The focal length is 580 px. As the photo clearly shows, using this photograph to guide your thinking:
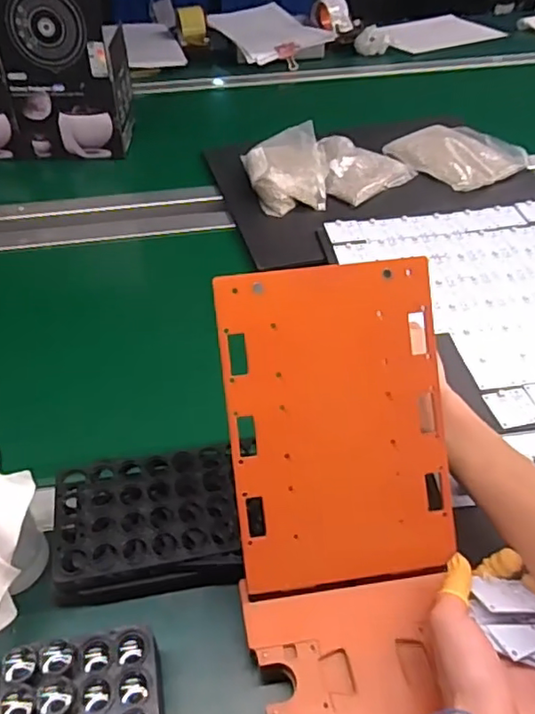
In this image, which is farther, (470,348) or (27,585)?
(470,348)

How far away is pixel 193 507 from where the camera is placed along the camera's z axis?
1.582ft

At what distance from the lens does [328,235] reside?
80.0 cm

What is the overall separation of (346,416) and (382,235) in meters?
0.433

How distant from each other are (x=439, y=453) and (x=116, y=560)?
261 millimetres

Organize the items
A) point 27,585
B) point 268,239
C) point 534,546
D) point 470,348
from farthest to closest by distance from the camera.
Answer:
point 268,239, point 470,348, point 27,585, point 534,546

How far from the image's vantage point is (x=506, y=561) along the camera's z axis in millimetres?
427

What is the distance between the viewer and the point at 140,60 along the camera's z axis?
122.2 centimetres

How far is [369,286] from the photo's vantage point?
0.431 m

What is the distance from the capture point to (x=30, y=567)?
46.2 cm

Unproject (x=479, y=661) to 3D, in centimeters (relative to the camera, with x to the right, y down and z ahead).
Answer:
(12.6, 18.2, 35.9)

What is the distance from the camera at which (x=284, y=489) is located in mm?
429

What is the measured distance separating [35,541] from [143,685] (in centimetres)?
15.6

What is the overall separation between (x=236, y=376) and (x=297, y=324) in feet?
0.193

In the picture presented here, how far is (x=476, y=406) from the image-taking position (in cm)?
60.4

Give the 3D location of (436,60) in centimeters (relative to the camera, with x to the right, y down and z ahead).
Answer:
(38.1, -66.9, 131.3)

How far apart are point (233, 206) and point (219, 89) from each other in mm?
539

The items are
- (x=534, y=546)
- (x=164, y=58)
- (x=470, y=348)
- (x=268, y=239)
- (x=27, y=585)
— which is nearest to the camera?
(x=534, y=546)

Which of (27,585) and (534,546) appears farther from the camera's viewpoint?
(27,585)

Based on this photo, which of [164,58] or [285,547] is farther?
[164,58]

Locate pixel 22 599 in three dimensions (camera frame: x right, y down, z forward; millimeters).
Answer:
(-197, 194, 459)

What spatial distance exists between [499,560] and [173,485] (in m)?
0.257

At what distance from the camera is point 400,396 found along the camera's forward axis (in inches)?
17.19
